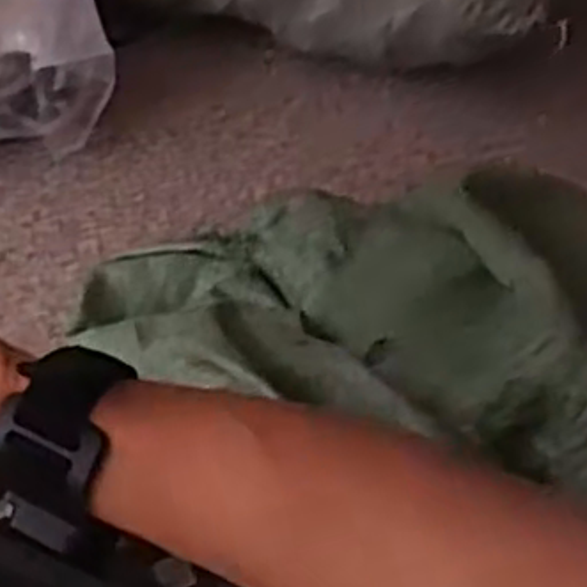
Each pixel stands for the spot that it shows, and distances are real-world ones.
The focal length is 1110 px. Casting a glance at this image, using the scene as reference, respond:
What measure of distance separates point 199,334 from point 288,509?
0.50 meters

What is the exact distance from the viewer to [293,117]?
1.37 meters

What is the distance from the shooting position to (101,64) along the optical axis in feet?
3.95

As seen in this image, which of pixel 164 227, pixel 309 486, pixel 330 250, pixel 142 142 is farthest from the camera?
pixel 142 142

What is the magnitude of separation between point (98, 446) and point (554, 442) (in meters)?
0.51

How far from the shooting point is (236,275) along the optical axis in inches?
39.49

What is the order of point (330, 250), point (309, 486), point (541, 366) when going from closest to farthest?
point (309, 486)
point (541, 366)
point (330, 250)

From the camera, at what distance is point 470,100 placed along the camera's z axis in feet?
4.52

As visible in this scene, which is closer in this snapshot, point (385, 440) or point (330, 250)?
point (385, 440)

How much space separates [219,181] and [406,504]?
0.98 m

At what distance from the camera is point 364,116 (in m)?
1.38

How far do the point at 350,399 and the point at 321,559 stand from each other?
0.47m

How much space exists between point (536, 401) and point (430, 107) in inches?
27.18

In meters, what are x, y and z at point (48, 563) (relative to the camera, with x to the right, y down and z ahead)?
(-0.078, 0.086, 0.353)

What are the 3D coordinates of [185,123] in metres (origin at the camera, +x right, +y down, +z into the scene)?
(-0.132, -0.208, 1.337)

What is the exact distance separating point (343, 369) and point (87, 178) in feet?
1.80

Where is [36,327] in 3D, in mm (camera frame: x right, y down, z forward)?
(-253, 33, 1076)

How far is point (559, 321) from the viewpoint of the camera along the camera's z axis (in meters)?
0.75

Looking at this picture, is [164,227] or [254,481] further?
[164,227]

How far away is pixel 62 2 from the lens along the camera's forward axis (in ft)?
3.90

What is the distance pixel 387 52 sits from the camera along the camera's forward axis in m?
1.35

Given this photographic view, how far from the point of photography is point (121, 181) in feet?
4.07

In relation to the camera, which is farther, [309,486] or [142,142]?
[142,142]
